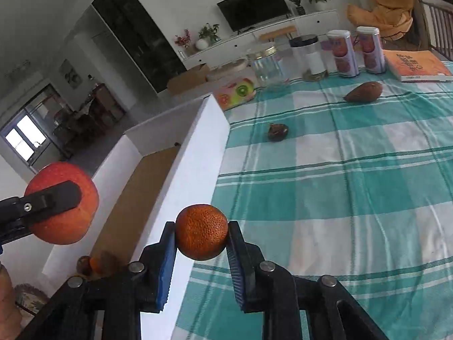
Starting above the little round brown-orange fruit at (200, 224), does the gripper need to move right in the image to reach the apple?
No.

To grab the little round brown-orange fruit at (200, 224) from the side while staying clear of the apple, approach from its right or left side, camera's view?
Right.

